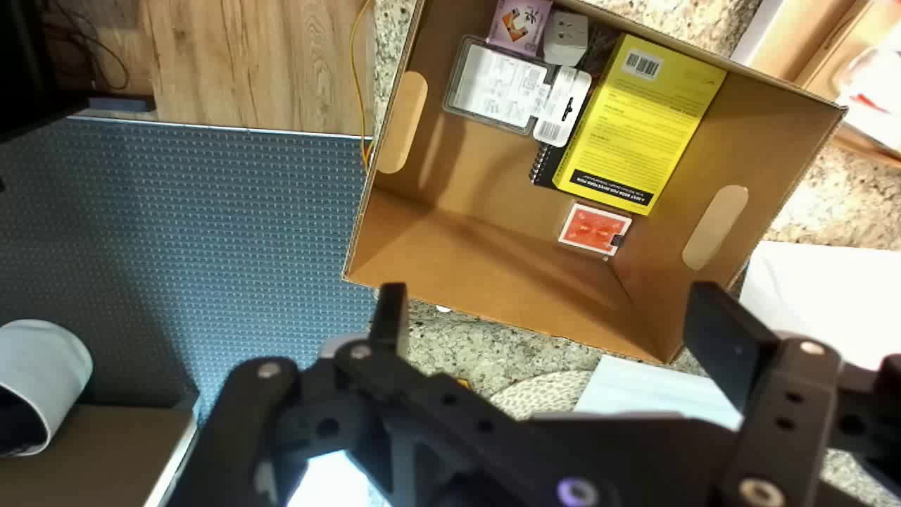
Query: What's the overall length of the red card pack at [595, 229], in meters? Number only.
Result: 0.093
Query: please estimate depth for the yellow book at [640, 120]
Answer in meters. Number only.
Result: 0.667
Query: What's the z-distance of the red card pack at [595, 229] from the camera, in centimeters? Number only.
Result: 77.0
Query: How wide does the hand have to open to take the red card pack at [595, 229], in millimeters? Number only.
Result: 64
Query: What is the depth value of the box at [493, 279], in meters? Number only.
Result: 0.633
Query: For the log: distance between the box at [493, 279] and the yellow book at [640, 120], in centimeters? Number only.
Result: 28.2
